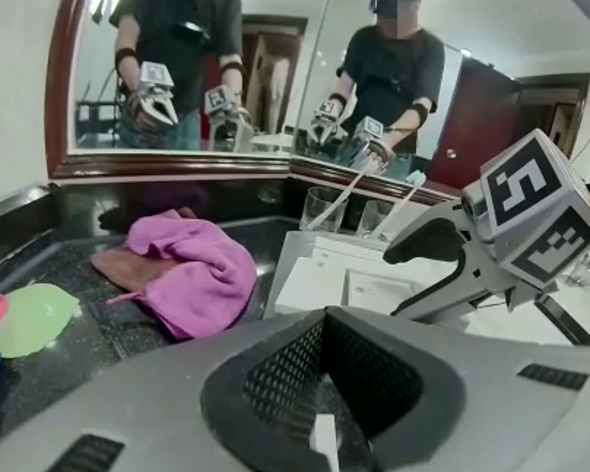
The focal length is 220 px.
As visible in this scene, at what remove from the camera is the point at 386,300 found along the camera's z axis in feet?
0.795

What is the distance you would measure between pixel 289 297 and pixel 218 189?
0.232m

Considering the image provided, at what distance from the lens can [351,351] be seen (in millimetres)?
87

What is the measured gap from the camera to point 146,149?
26.8 centimetres

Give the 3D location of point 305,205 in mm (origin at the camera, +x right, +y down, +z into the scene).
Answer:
(19, -55, 392)

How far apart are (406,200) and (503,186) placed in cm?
29.2

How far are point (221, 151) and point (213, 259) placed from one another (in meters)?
0.181

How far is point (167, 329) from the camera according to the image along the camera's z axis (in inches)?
8.51

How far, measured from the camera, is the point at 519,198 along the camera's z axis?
0.098m

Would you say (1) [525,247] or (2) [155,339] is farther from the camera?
(2) [155,339]

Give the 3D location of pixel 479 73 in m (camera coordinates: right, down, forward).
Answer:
(1.561, -1.329, 1.156)

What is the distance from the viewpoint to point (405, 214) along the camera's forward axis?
0.438m

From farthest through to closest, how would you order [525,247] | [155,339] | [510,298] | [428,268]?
[428,268] > [155,339] > [510,298] > [525,247]

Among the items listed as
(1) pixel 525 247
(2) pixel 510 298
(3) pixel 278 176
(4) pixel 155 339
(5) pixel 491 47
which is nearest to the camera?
(1) pixel 525 247

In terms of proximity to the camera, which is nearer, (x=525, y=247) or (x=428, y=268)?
(x=525, y=247)

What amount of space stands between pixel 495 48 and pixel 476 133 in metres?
0.786

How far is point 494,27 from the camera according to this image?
0.759 m

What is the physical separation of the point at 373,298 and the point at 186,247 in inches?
9.21

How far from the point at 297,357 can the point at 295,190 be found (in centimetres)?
37.7

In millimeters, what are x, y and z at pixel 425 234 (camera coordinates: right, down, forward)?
(144, 2, 220)

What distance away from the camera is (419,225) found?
22.2 cm

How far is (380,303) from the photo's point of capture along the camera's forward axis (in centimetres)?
23.7

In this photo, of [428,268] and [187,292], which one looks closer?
[187,292]
